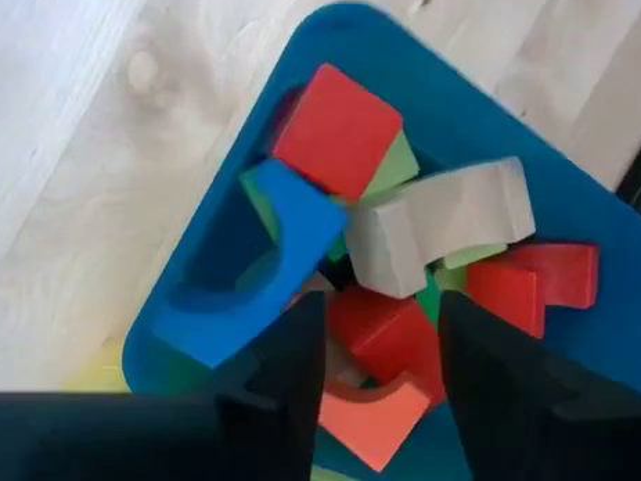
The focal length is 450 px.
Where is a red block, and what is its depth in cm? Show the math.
Position in the image: (338, 136)
Endpoints: (308, 179), (366, 91)
Span in the image = sqrt((366 - 308)^2 + (179 - 91)^2) = 105 px
Actual span: about 3.0 cm
Distance from the camera = focal length * actual span / span in the image = 450 * 3.0 / 105 = 12.9 cm
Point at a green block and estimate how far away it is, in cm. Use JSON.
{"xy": [470, 254], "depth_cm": 18.2}
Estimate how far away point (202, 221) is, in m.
0.12
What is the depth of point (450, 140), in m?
0.17
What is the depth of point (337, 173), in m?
0.13
